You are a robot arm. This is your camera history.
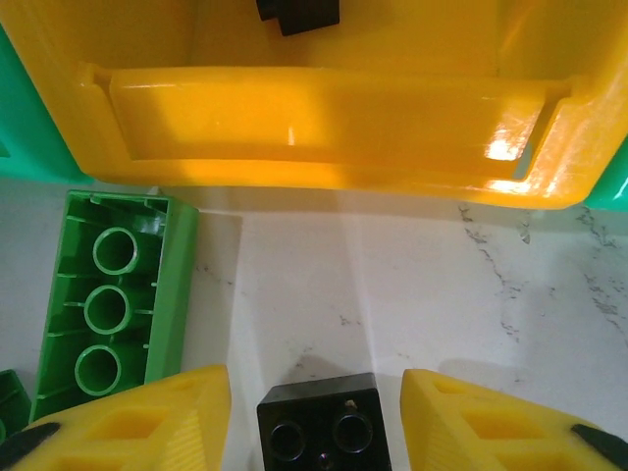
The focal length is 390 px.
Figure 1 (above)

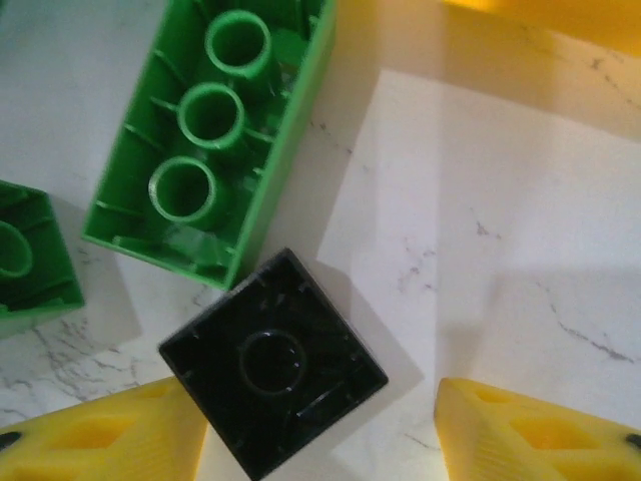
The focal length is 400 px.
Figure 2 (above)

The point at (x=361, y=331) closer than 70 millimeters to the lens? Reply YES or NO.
NO
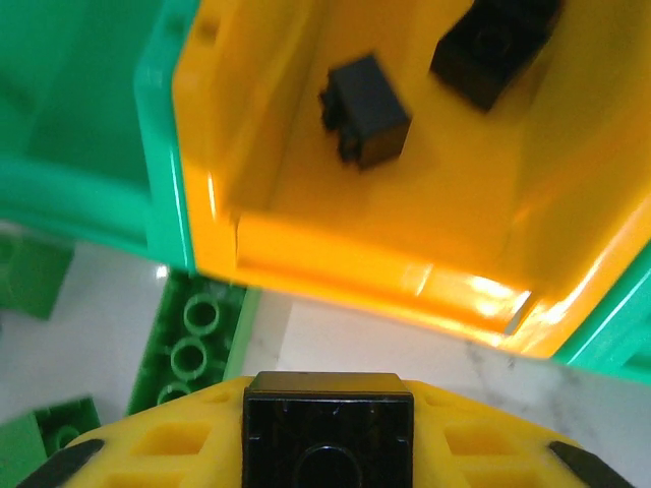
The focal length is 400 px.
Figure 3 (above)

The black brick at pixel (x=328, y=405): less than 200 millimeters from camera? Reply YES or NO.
YES
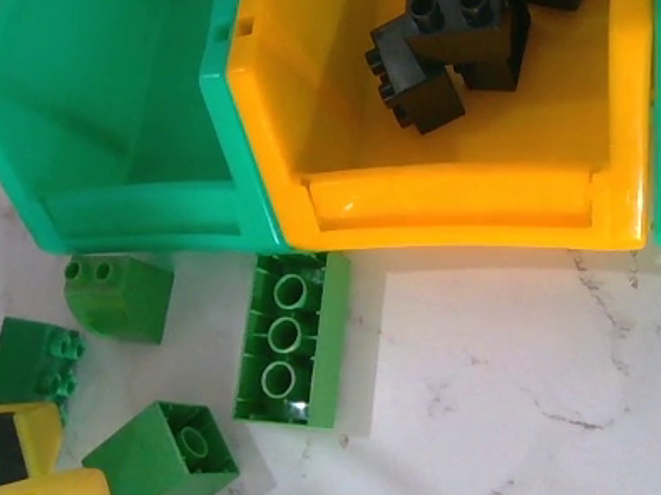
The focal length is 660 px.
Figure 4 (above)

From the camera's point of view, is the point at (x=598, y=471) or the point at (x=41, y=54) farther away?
the point at (x=41, y=54)
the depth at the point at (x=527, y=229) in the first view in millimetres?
115 millimeters
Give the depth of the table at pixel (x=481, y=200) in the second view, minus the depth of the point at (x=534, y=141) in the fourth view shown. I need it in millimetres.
-139 millimeters
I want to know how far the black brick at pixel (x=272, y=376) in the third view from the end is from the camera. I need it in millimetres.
78 millimeters
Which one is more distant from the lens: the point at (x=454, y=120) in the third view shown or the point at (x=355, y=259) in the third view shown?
the point at (x=454, y=120) in the third view shown
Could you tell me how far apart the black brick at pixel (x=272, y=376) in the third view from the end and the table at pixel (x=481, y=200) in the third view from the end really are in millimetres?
64 millimeters
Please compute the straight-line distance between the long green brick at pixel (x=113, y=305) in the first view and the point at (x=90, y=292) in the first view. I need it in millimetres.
10 millimeters
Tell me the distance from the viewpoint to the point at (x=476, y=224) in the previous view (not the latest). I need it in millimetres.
164 millimeters
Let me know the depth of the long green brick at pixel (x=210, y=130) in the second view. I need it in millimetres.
91 millimeters
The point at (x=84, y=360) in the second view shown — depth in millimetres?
98 millimeters
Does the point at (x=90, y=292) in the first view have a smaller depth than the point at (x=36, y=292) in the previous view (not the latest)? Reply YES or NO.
YES
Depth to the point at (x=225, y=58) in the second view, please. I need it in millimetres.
86 millimeters
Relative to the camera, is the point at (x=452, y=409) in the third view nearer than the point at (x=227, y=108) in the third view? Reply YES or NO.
YES
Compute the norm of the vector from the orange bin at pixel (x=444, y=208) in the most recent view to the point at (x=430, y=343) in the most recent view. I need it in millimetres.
56 millimeters
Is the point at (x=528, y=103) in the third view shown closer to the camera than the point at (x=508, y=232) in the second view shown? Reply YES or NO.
NO
